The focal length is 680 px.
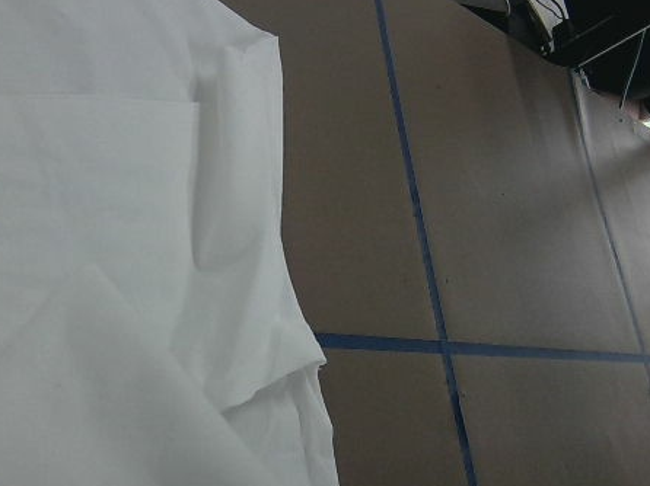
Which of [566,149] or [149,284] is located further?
[566,149]

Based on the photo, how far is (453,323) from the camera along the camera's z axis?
1.807 feet

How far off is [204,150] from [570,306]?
45.7cm

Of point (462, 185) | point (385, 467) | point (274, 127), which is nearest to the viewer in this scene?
point (385, 467)

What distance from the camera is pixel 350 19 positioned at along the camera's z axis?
59.9 cm

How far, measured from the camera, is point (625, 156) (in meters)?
1.01

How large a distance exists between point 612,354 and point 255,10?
0.53 m

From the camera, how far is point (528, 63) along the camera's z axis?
862mm

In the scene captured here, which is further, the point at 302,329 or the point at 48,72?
the point at 302,329

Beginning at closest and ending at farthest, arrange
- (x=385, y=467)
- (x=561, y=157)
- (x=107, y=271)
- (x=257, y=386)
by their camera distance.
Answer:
(x=107, y=271) < (x=257, y=386) < (x=385, y=467) < (x=561, y=157)

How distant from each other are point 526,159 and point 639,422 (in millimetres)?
311

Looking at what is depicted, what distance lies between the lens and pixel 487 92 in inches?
29.44

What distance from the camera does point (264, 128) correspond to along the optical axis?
0.46 m

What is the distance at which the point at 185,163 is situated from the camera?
0.41 metres

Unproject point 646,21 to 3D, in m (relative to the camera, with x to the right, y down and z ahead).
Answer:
(0.460, -0.318, 0.993)

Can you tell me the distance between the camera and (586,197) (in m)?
0.85

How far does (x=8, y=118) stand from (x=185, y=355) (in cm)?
14.9

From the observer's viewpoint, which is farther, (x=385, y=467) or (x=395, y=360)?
(x=395, y=360)

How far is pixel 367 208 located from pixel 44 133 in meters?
0.25

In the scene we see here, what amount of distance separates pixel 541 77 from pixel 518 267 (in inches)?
12.97

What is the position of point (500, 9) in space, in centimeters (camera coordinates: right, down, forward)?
(24.6, -32.8, 96.9)

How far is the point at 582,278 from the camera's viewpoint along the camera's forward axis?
2.487 ft

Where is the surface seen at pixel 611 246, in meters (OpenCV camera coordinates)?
(0.356, 0.005, 0.854)
